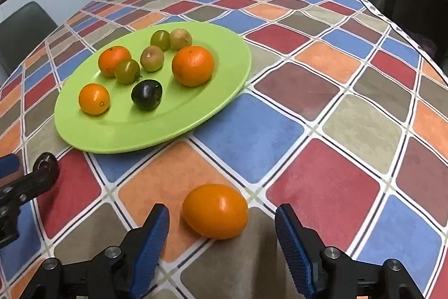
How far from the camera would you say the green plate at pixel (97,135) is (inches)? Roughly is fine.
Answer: 7 in
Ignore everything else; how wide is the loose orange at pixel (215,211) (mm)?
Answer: 38 mm
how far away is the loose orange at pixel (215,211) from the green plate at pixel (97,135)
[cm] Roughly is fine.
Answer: 12 cm
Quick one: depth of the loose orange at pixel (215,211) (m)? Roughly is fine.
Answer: 0.12 m
